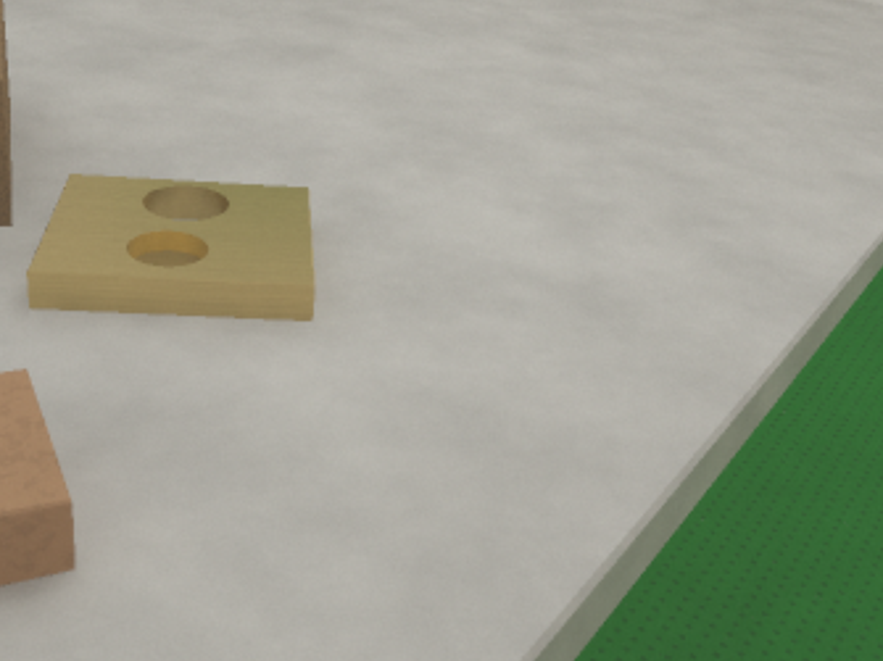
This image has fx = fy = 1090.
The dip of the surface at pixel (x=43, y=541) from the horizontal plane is 90°.
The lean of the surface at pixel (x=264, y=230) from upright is 90°.
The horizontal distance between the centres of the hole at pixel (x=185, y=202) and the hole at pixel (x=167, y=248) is 43 millimeters.
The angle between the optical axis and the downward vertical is 61°.
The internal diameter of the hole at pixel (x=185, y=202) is 35 millimeters.
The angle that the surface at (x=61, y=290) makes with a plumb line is 0°.
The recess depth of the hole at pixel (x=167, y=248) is 8 millimeters.
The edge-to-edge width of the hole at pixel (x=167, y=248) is 30 millimeters.
